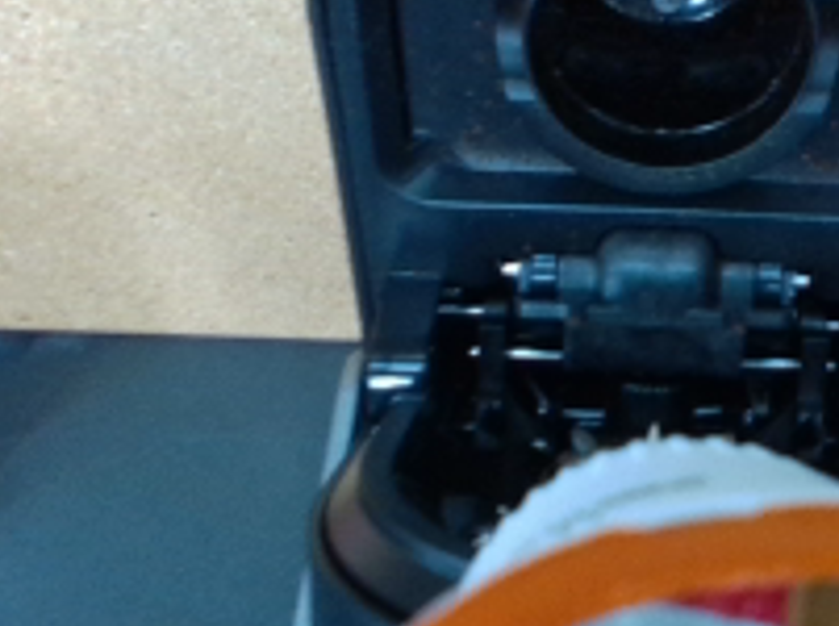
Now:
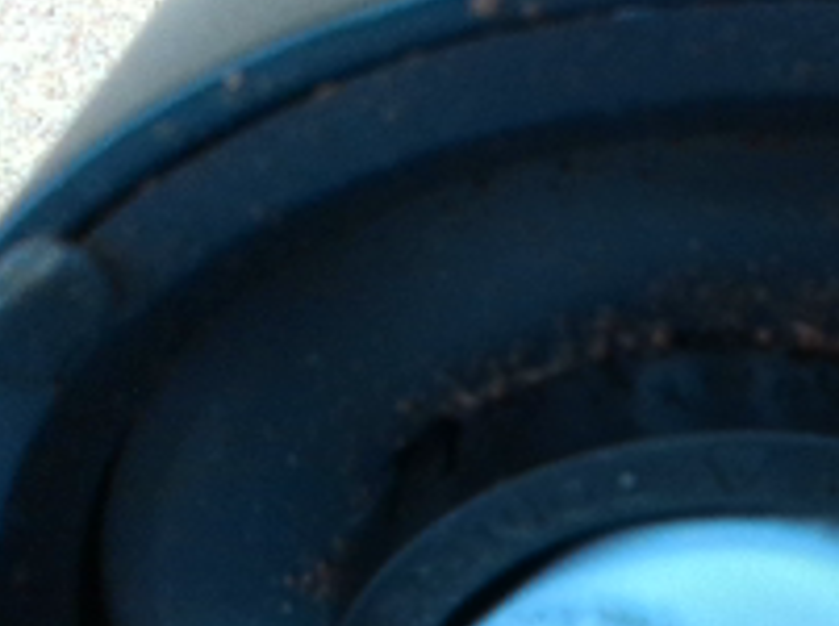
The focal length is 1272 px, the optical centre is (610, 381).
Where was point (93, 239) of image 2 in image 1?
out of view
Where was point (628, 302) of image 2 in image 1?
out of view
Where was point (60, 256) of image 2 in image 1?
out of view
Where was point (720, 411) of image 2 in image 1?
out of view
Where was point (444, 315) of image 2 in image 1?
out of view
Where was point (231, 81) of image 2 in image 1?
out of view
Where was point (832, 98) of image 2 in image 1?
out of view
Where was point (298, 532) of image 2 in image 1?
out of view
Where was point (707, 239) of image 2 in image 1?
out of view
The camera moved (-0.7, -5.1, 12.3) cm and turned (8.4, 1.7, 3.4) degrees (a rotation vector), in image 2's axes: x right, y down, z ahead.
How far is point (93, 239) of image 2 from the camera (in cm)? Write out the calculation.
Same point in image 1: out of view, so can't triangulate
Depth ≈ 6.9 cm
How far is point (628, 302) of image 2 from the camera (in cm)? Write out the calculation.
Same point in image 1: out of view, so can't triangulate
Depth ≈ 8.2 cm
